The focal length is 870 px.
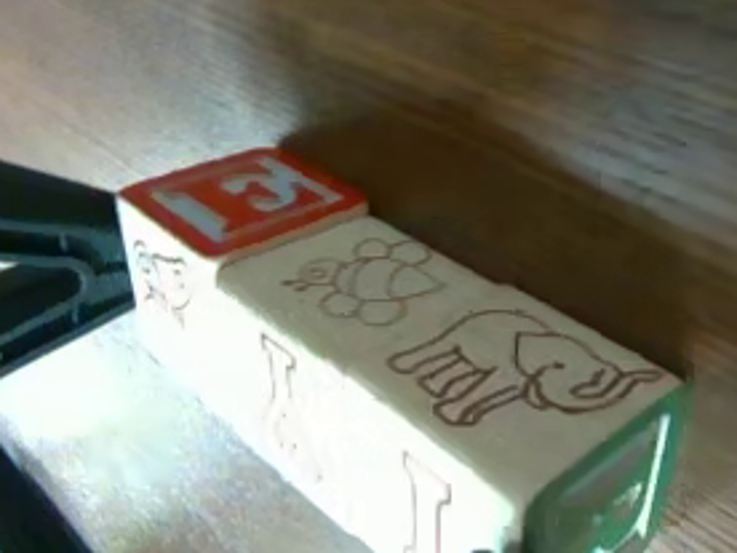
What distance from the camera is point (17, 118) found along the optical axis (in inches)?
11.28

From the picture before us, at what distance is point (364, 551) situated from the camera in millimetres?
197

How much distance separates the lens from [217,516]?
26.7 cm

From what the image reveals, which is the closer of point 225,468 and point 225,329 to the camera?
point 225,329

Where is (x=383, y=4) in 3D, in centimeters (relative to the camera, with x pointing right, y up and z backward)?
(0.3, 4.0, -12.8)

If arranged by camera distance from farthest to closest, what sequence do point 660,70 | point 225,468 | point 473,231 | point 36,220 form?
point 225,468 → point 36,220 → point 473,231 → point 660,70

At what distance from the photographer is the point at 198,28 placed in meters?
0.174

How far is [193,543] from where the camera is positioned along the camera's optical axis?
29.7cm

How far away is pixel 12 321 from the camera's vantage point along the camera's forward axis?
0.158 meters

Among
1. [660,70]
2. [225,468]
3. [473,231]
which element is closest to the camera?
[660,70]

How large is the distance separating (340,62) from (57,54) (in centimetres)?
12.8

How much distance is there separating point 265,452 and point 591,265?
0.057 metres

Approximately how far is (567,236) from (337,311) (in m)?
0.032

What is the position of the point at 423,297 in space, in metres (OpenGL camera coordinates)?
(0.008, -0.003, -0.121)

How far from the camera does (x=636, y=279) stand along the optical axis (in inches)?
4.15

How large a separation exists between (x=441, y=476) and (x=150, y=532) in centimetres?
26.1

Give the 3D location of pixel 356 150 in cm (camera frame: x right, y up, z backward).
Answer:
(-0.1, 2.1, -14.5)

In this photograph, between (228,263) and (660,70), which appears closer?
(660,70)

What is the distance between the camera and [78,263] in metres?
0.155

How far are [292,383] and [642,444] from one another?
0.154ft

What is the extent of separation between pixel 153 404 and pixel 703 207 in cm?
21.5

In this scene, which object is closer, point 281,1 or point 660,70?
point 660,70

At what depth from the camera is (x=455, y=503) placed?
96 millimetres
